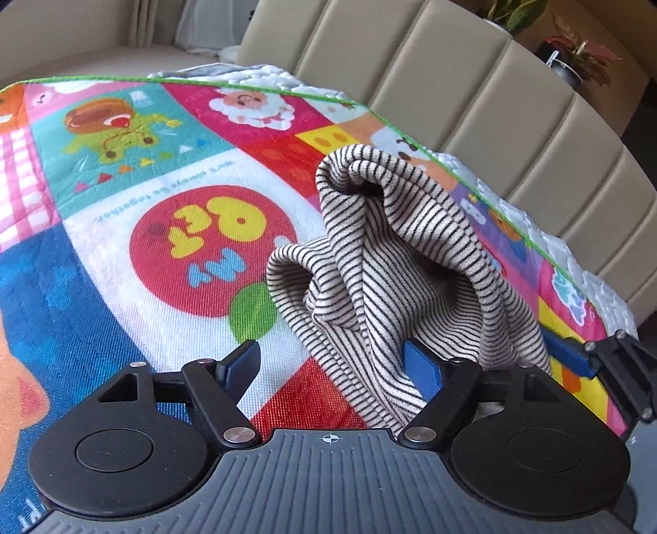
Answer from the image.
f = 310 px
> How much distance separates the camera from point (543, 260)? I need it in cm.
42
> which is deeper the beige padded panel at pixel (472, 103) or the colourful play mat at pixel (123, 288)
beige padded panel
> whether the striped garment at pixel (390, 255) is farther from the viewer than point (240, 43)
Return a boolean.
False
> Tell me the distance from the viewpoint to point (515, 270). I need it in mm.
370
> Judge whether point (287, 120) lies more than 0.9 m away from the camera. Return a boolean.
False
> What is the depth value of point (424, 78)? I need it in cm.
51
